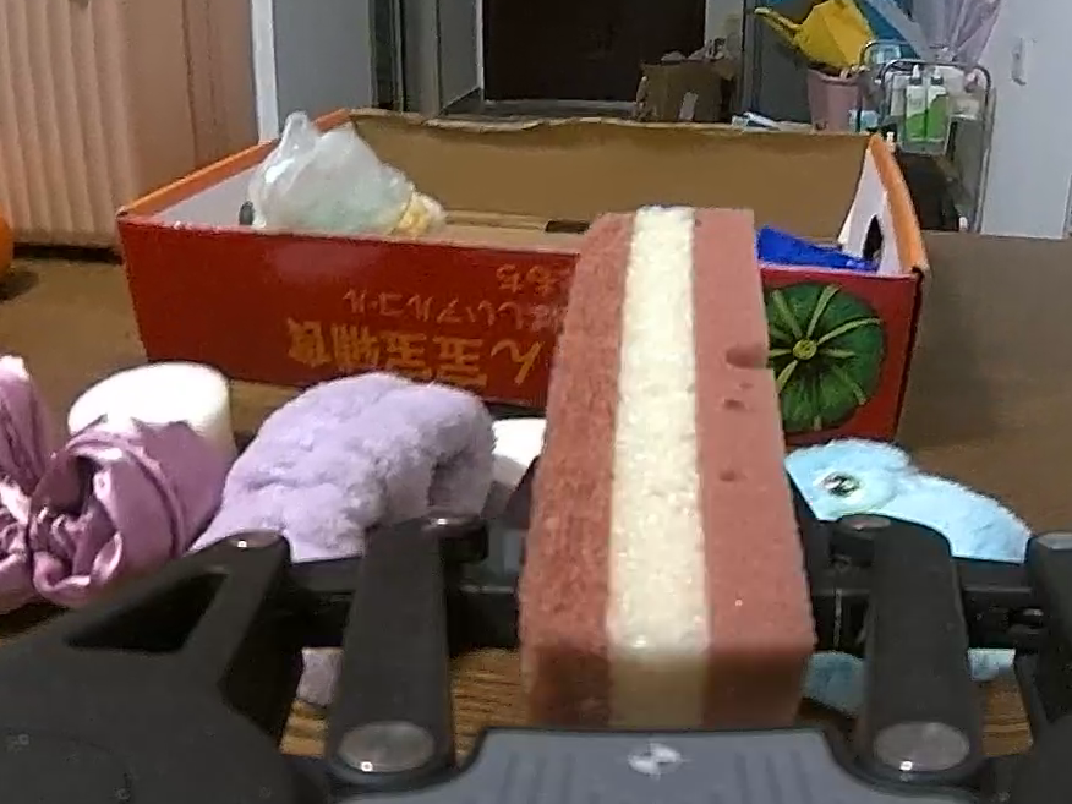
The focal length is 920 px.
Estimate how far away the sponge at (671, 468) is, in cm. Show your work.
Physical span ≈ 2.9 cm
Edge pixels: (537, 468), (782, 468)
Span in the image = 782 - 537 = 245 px
Distance from the camera = focal length × physical span / span in the image = 920 × 2.9 / 245 = 10.9 cm
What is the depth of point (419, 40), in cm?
392.2
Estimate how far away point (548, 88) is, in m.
4.899
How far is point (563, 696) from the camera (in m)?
0.086
